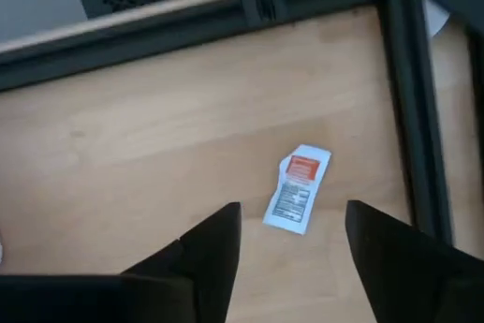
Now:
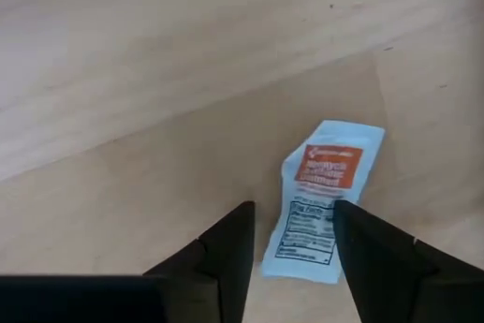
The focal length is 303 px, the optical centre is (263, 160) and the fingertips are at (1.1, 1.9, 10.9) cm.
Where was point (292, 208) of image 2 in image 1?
[283, 187]
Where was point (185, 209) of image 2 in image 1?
[229, 183]
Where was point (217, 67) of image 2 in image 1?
[253, 116]
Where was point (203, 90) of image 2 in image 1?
[245, 125]
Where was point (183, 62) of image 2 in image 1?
[238, 111]
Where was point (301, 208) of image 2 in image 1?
[288, 188]
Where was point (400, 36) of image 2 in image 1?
[338, 111]
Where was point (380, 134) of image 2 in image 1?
[329, 154]
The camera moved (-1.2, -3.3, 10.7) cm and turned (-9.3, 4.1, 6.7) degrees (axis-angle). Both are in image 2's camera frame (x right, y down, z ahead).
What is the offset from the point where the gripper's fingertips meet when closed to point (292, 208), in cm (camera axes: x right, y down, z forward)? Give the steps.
In image 1: (283, 187)
Lens distortion: small
Without the rotation = (283, 187) rotated by (9.3, -4.1, -6.7) degrees = (261, 137)
Parallax in y = 137 - 208 = -71 px
Pixels from centre = 137 - 160 = -23 px
Depth = (focal length × move down - pixels from centre × move ahead) / parallax = (303 × (-3.3) - (-23) × 10.7) / (-71) = (-999.9 - (-246.1)) / (-71) = -753.8 / (-71) = 10.6 cm
Right of the camera = (x - centre x) × depth / focal length = (292 - 263) × 10.6 / 303 = 1.0 cm
Down from the camera = (y - centre y) × depth / focal length = (208 - 160) × 10.6 / 303 = 1.7 cm
From the fingertips = (right, down, depth) - fingertips = (1.0, 1.7, 10.6) - (1.1, 1.9, 10.9) = (-0.1, -0.2, -0.3) cm
Is that point where the fingertips would close? yes
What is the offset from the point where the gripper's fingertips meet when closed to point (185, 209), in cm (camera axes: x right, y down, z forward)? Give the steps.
In image 1: (229, 183)
Lens distortion: small
Without the rotation = (229, 183) rotated by (9.3, -4.1, -6.7) degrees = (207, 139)
Parallax in y = 139 - 209 = -70 px
Pixels from centre = 139 - 160 = -21 px
Depth = (focal length × move down - pixels from centre × move ahead) / parallax = (303 × (-3.3) - (-21) × 10.7) / (-70) = (-999.9 - (-224.7)) / (-70) = -775.2 / (-70) = 11.1 cm
Right of the camera = (x - centre x) × depth / focal length = (185 - 263) × 11.1 / 303 = -2.9 cm
Down from the camera = (y - centre y) × depth / focal length = (209 - 160) × 11.1 / 303 = 1.8 cm
From the fingertips = (right, down, depth) - fingertips = (-2.9, 1.8, 11.1) - (1.1, 1.9, 10.9) = (-4.0, -0.1, 0.2) cm
Is that point where the fingertips would close? maybe
